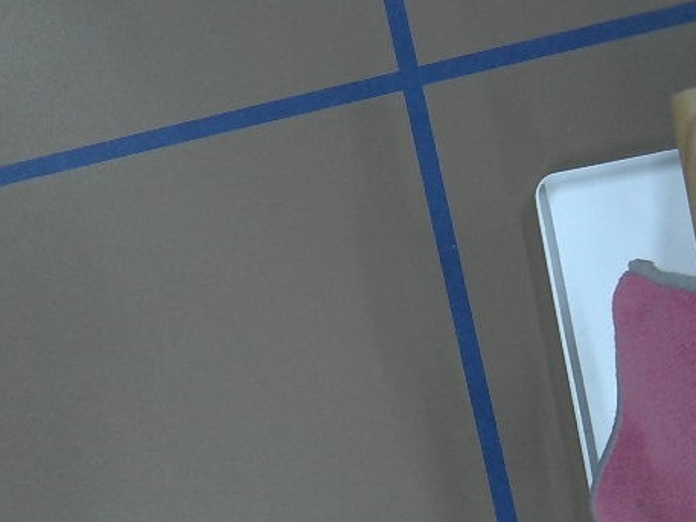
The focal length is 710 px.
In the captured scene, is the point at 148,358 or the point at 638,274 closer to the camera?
the point at 638,274

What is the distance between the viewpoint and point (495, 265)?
0.356 metres

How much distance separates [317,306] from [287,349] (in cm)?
2.7

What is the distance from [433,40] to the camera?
0.367 metres

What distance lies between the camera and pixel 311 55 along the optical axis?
37.5 cm

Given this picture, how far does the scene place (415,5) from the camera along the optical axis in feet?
1.210

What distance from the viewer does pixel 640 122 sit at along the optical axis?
0.349 metres

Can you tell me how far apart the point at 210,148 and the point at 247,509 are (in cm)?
19.0

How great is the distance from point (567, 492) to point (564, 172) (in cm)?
16.0

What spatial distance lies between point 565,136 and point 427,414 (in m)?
0.158

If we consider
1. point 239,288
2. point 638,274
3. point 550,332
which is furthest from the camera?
point 239,288

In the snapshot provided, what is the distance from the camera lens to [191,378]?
0.376m

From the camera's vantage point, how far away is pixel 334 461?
1.191 ft

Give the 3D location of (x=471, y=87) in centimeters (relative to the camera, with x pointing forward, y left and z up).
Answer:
(36.3, -6.3, 8.8)

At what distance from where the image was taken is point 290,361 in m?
0.369

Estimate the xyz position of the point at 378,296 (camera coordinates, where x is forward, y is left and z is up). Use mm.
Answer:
(364, -16, -18)

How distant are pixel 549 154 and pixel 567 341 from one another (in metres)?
0.095

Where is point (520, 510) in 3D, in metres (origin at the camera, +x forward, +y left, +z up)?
(0.348, -0.087, -0.127)

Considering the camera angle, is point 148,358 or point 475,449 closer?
point 475,449

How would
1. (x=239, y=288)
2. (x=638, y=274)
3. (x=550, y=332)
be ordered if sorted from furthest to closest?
(x=239, y=288), (x=550, y=332), (x=638, y=274)

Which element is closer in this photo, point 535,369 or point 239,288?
point 535,369

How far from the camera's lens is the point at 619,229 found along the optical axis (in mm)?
346

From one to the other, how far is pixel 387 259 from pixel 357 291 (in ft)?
0.075
